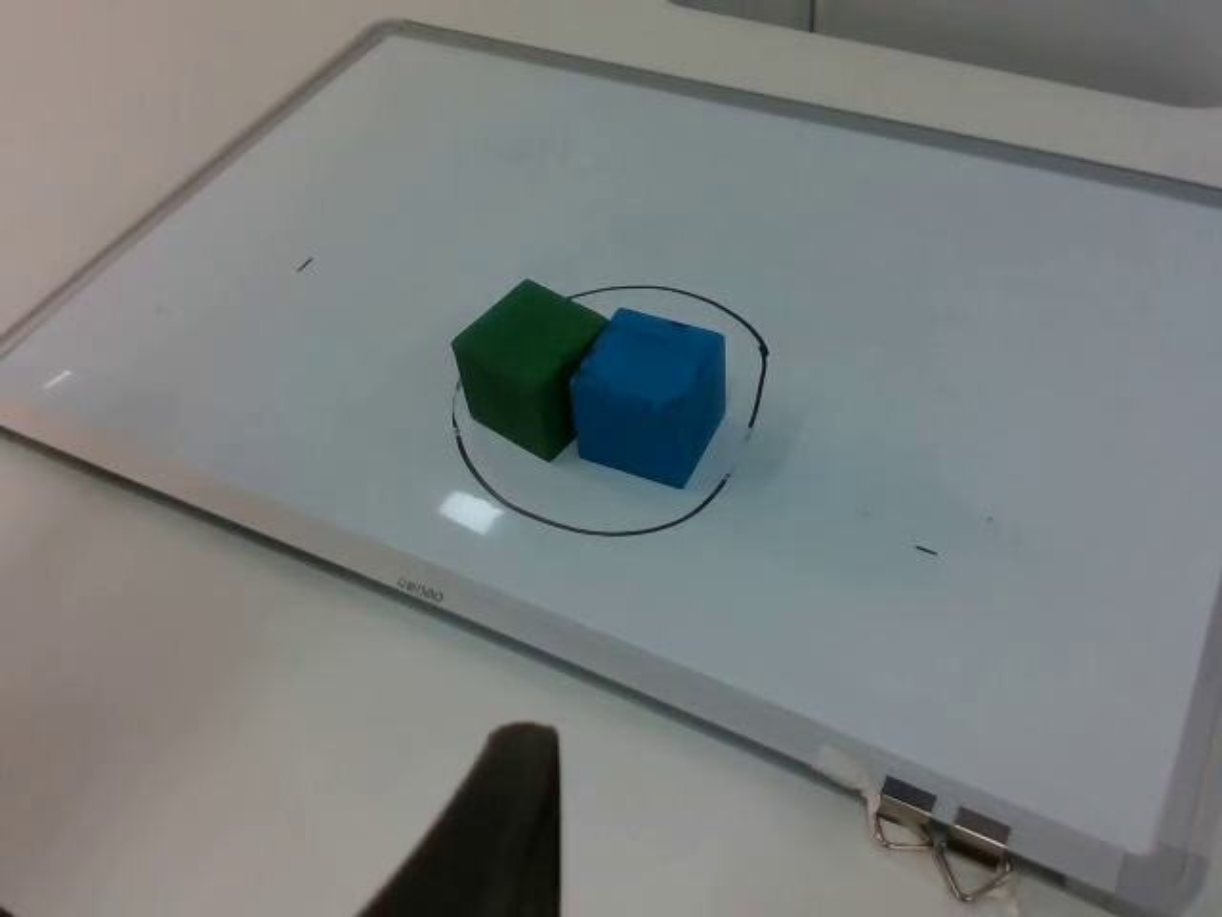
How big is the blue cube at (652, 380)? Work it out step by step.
Actual size ≈ 6.8 cm
Edges: (624, 471), (671, 322)
Size in the image = √((671 − 624)² + (471 − 322)²) = 156 px
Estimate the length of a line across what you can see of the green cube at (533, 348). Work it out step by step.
Actual size ≈ 6.8 cm
Edges: (493, 429), (560, 294)
Size in the image = √((560 − 493)² + (429 − 294)²) = 151 px
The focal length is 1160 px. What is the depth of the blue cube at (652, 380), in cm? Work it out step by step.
Depth = focal length × actual size ÷ size in the image = 1160 × 6.8 ÷ 156 = 50.6 cm
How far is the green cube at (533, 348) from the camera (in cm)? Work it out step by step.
Depth = focal length × actual size ÷ size in the image = 1160 × 6.8 ÷ 151 = 52.2 cm
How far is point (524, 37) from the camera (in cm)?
77.9
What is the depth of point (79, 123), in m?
0.748
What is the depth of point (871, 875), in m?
0.397
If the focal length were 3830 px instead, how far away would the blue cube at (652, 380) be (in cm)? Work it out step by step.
Depth = focal length × actual size ÷ size in the image = 3830 × 6.8 ÷ 156 = 166.9 cm
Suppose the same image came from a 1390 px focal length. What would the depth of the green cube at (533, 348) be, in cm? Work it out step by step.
Depth = focal length × actual size ÷ size in the image = 1390 × 6.8 ÷ 151 = 62.6 cm
